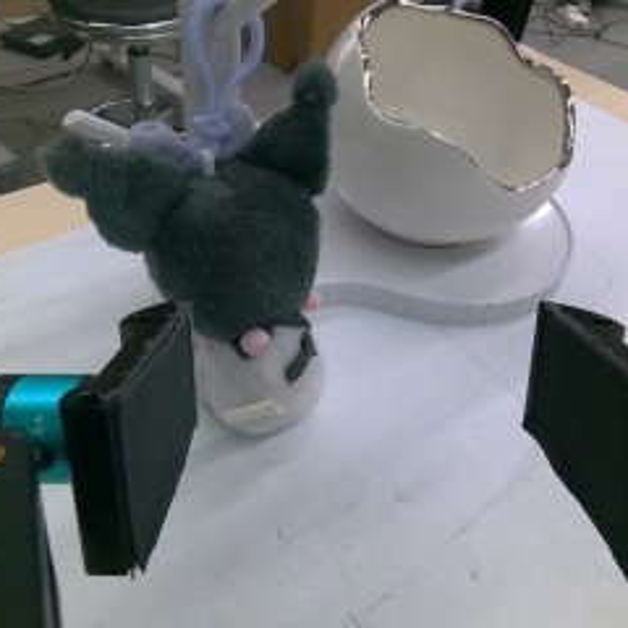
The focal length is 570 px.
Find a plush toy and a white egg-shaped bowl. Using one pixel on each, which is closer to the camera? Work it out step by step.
Plush toy: pixel (218, 218), depth: about 17.6 cm
White egg-shaped bowl: pixel (453, 111), depth: about 33.2 cm
Comparison: 17.6 < 33.2
Answer: plush toy
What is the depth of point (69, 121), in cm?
17.8
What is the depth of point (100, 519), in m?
0.074
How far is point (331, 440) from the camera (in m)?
0.233
